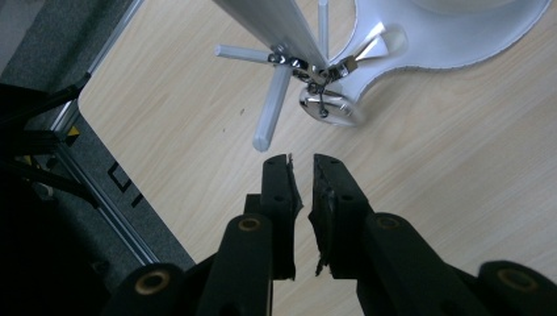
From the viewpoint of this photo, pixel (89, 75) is 47 in away.
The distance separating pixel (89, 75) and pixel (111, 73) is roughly 39 in.
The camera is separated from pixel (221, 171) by 14 in.
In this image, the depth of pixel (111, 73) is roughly 16 in.
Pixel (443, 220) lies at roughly 11 in from the camera.
